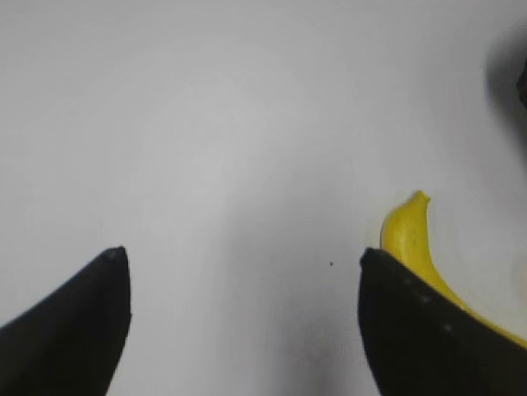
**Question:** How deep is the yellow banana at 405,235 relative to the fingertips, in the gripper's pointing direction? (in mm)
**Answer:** 224 millimetres

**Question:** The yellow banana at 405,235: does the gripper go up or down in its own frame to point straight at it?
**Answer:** down

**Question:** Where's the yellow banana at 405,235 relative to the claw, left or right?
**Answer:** right

